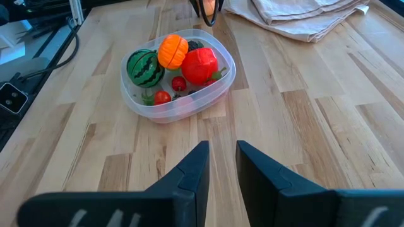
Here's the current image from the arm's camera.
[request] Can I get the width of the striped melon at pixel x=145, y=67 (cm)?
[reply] 5 cm or so.
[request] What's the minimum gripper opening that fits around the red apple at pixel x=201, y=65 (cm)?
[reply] Somewhere near 6 cm.
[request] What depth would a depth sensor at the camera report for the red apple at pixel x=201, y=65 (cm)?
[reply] Estimated at 29 cm.
